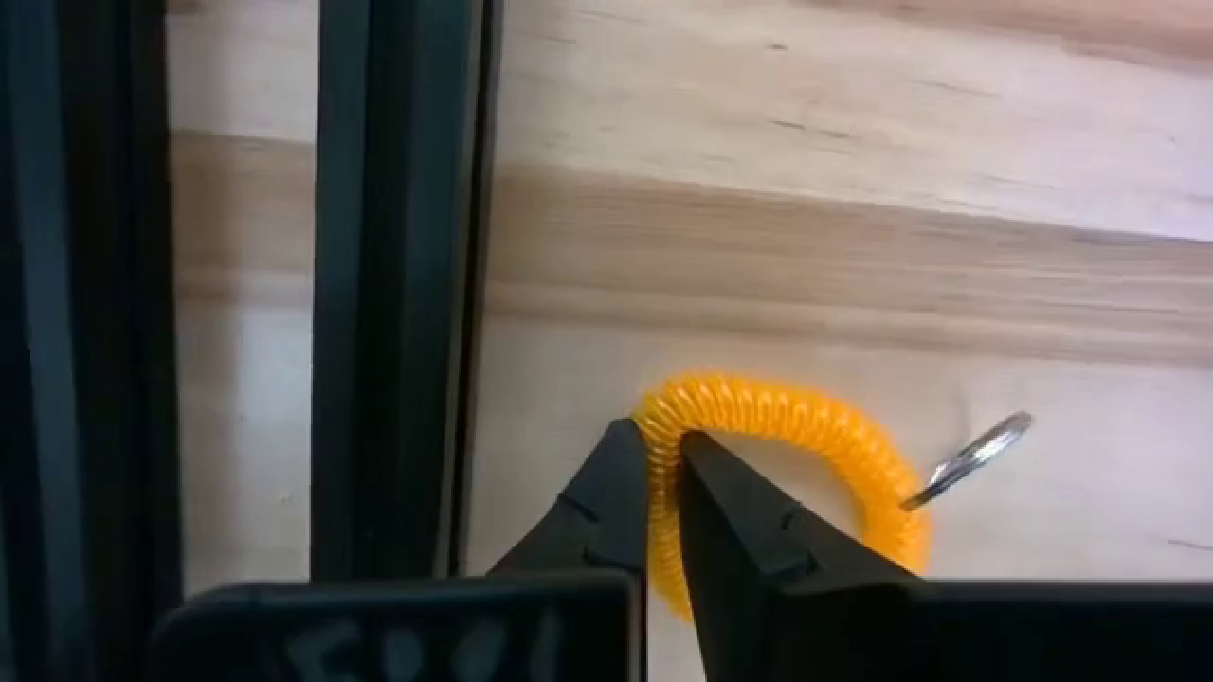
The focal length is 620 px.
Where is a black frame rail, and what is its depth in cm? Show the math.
Location: (406, 50)
Edge pixels: (315, 288), (480, 292)
Apparent size = √((480 − 315)² + (292 − 288)²) = 165 px
Physical size ≈ 2.4 cm
Depth = focal length × physical size / apparent size = 620 × 2.4 / 165 = 9.0 cm
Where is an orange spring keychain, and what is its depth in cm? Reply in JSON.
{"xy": [743, 406], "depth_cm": 10.0}
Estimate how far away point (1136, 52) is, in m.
0.089
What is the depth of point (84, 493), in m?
0.091
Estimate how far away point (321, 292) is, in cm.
8.9
